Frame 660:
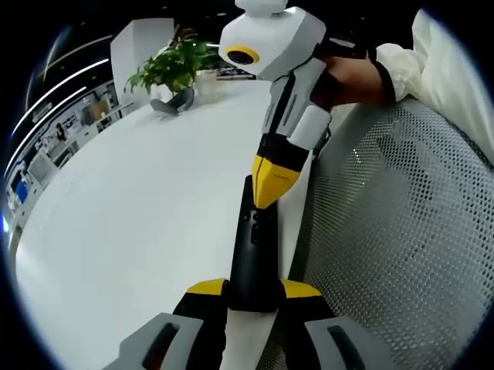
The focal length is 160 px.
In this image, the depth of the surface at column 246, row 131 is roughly thirty-two centimetres.
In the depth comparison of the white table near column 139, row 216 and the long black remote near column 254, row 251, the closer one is the long black remote.
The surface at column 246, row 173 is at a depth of twenty-two centimetres.
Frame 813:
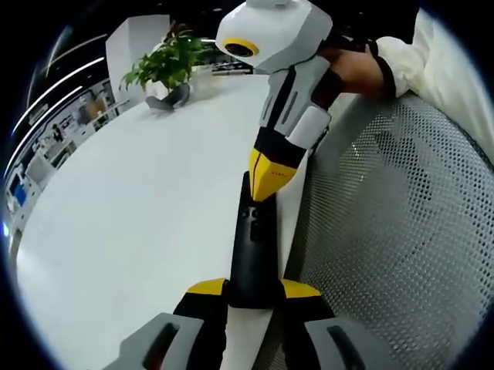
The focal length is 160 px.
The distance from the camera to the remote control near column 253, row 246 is thirteen centimetres.
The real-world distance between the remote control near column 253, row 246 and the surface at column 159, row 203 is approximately fourteen centimetres.
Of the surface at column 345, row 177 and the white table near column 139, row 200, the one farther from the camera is the white table near column 139, row 200.
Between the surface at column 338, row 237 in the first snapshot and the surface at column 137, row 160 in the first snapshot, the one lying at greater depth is the surface at column 137, row 160 in the first snapshot.
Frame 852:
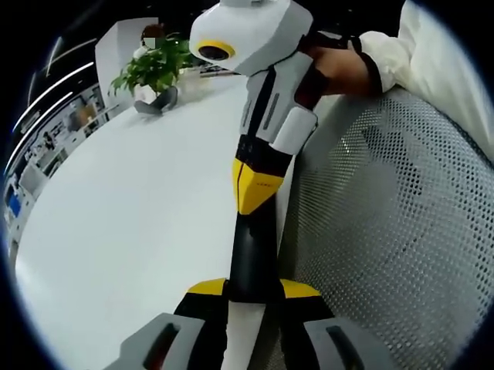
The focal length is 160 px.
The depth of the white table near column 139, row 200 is nineteen centimetres.
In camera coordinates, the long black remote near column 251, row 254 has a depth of thirteen centimetres.
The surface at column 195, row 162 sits twenty-three centimetres from the camera.
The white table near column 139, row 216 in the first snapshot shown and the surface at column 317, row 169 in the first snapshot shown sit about twenty-four centimetres from each other.
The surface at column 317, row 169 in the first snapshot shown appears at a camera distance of twenty centimetres.
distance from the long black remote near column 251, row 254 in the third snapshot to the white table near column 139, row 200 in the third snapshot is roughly seventeen centimetres
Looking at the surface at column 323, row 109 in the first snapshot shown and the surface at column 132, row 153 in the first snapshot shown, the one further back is the surface at column 132, row 153 in the first snapshot shown.
